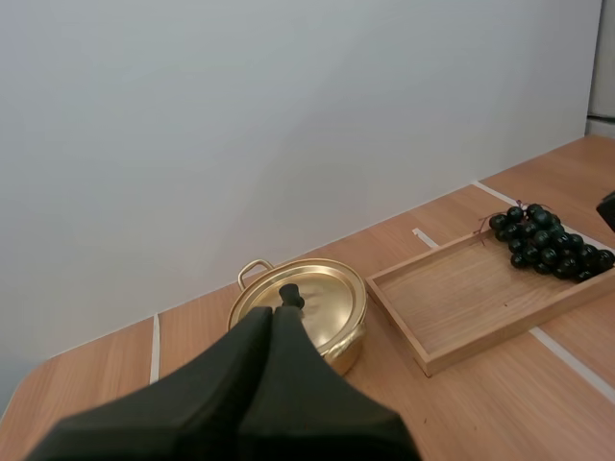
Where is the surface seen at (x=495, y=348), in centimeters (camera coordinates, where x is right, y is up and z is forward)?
(20.2, -13.6, 41.1)

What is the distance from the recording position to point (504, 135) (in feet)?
2.22

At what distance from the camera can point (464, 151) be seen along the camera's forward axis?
0.67 metres

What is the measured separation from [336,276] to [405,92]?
0.31m

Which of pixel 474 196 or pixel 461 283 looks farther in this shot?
pixel 474 196

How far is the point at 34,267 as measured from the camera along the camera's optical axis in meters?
0.53

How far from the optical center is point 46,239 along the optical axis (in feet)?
1.70

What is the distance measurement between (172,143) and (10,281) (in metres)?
0.31

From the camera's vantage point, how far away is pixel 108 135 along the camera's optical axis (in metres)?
0.48

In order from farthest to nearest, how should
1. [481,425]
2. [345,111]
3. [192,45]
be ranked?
[345,111] → [192,45] → [481,425]

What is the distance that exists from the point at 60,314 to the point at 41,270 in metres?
0.08

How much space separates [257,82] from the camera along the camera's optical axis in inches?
19.95

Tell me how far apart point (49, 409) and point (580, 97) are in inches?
39.82

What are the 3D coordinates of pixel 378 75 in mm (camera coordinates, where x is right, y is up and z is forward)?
(97, 223, 554)

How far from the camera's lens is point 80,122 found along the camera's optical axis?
1.525ft

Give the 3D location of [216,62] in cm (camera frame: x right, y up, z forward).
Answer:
(-12.4, 21.0, 48.1)

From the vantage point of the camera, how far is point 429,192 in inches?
26.87

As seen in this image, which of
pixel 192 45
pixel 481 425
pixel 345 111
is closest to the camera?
pixel 481 425

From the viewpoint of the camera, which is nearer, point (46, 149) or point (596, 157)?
point (46, 149)

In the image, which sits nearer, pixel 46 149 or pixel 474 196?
pixel 46 149

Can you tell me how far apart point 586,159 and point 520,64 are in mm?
214

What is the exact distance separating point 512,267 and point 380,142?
271 mm

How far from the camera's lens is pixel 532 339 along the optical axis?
40.8 cm
